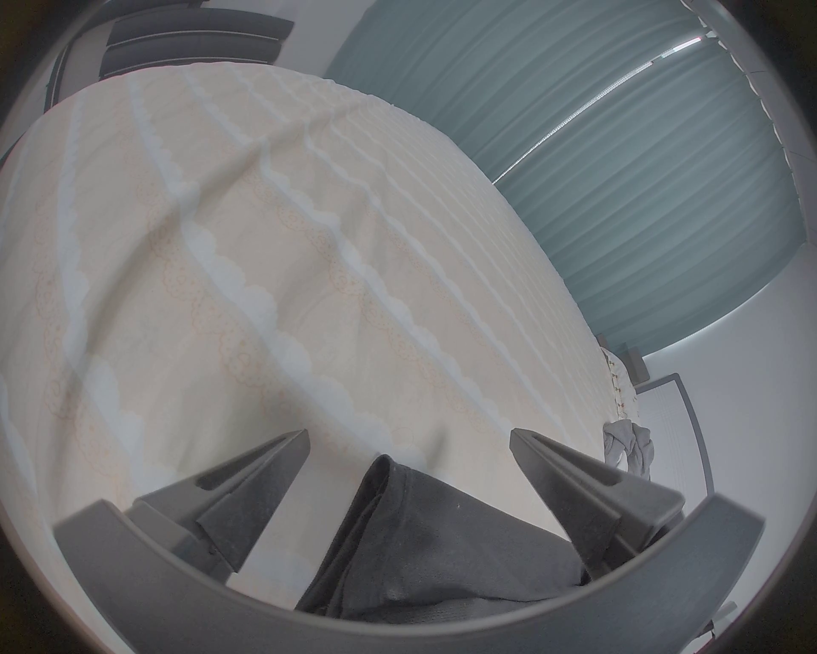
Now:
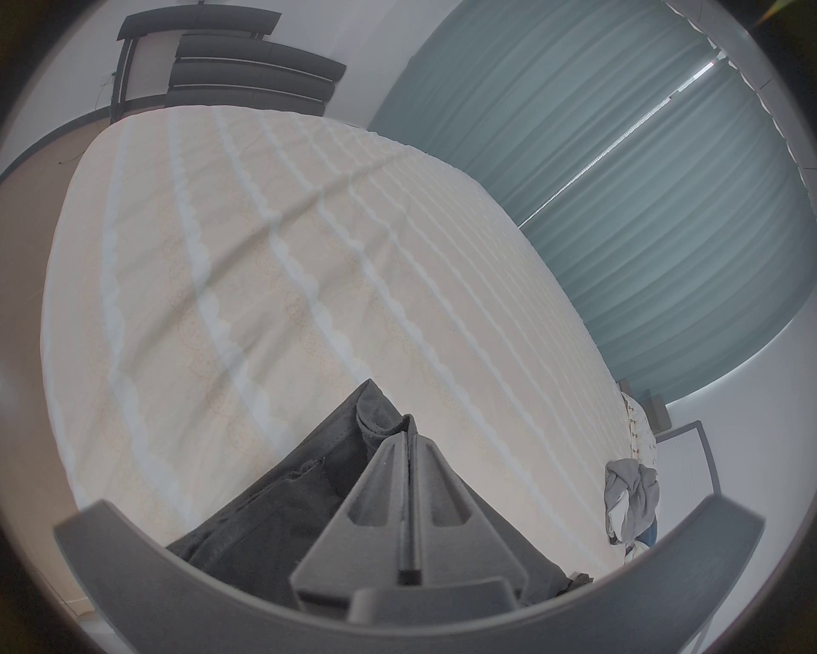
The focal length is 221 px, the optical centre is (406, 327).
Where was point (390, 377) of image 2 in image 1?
[413, 424]
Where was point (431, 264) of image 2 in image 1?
[427, 236]
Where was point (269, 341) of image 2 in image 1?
[214, 436]
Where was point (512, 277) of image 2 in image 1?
[504, 241]
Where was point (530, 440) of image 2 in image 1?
[552, 432]
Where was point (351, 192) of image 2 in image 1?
[309, 145]
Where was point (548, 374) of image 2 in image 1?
[553, 349]
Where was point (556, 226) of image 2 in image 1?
[531, 182]
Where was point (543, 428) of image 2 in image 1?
[559, 414]
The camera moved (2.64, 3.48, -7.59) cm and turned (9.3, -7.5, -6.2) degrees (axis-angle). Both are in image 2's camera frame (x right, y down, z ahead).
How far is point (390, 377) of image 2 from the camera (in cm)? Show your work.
Same point in image 1: (413, 424)
Lens distortion: small
With the camera's turn undone = (413, 424) rotated by (-9.3, 7.5, 6.2) degrees = (430, 474)
Parallax in y = 474 - 377 = 97 px
Pixels from centre = 474 - 327 = 147 px
Depth = (focal length * move down - pixels from centre * move ahead) / parallax = (221 * 3.48 - 147 * (-7.59)) / 97 = (769.08 - (-1115.73)) / 97 = 1884.81 / 97 = 19.4 cm
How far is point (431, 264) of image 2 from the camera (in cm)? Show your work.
Same point in image 1: (427, 236)
Lens distortion: small
With the camera's turn undone = (427, 236) rotated by (-9.3, 7.5, 6.2) degrees = (463, 278)
Parallax in x = 463 - 431 = 32 px
Pixels from centre = 463 - 406 = 57 px
Depth = (focal length * move right - pixels from centre * move ahead) / parallax = (221 * 2.64 - 57 * (-7.59)) / 32 = (583.44 - (-432.63)) / 32 = 1016.07 / 32 = 31.8 cm
